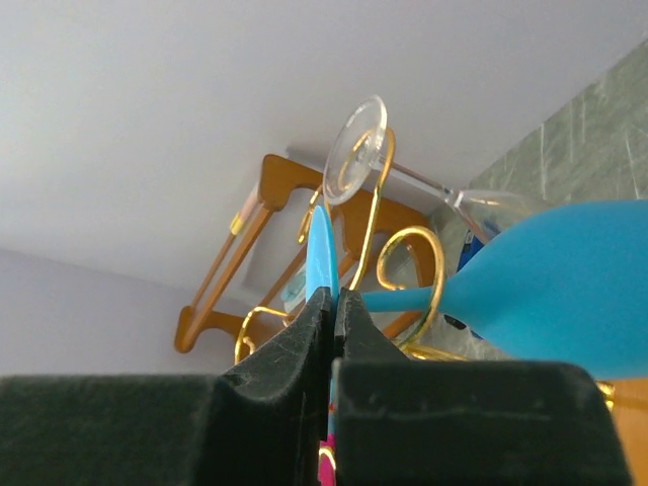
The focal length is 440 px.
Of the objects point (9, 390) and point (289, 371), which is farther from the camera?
point (289, 371)

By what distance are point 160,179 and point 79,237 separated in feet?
0.909

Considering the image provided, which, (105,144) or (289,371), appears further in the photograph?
(105,144)

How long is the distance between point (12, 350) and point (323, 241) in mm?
935

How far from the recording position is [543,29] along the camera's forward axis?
48.8 cm

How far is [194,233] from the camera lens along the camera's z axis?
88.5 cm

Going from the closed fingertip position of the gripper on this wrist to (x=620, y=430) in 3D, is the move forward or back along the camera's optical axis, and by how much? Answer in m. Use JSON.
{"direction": "forward", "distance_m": 0.222}

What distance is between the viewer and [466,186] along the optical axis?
707 millimetres

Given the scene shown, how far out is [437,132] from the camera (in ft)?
2.054

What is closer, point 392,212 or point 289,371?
point 289,371

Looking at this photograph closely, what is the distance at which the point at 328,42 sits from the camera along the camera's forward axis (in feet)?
1.736

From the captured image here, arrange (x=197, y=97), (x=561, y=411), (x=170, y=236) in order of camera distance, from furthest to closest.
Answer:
1. (x=170, y=236)
2. (x=197, y=97)
3. (x=561, y=411)

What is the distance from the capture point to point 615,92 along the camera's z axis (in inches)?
19.48

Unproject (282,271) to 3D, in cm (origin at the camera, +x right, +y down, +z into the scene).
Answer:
(-8.7, 6.3, 96.7)

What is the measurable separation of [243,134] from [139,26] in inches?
7.44

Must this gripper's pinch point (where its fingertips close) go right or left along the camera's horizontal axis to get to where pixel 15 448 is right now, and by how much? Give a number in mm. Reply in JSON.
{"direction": "left", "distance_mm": 28}

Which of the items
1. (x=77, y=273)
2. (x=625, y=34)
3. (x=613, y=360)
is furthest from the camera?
(x=77, y=273)

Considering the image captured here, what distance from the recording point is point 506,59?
1.717ft

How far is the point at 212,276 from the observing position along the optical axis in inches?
34.52

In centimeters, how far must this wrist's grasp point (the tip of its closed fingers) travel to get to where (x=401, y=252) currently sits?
68.5

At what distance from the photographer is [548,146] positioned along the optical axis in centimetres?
56.8

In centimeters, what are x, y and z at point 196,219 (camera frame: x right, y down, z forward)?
(-23.7, -4.5, 84.6)

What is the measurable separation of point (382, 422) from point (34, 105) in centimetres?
76.8

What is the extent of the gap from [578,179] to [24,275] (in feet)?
3.368

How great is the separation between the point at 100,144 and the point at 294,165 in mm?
301

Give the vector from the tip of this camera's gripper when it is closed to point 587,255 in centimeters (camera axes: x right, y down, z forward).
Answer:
(9.3, -1.3, 0.7)

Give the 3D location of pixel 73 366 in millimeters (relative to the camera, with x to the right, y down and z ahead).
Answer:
(-492, 243, 901)
